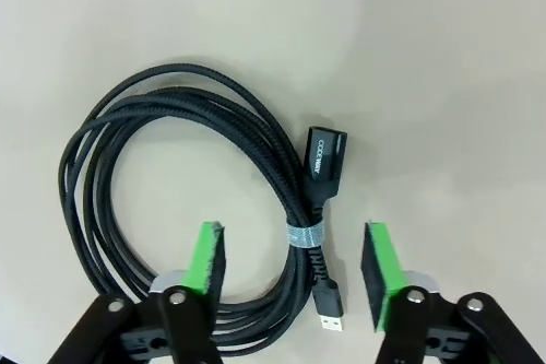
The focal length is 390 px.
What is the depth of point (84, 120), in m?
0.211
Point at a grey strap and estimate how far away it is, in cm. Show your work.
Position in the image: (301, 237)
Opposite edges: (289, 238), (323, 233)
Apparent size = √((323 - 289)² + (238 - 233)²) = 34 px
Physical size ≈ 1.7 cm
Depth = focal length × physical size / apparent size = 390 × 1.7 / 34 = 19.5 cm
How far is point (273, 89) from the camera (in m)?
0.183
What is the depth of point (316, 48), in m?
0.174
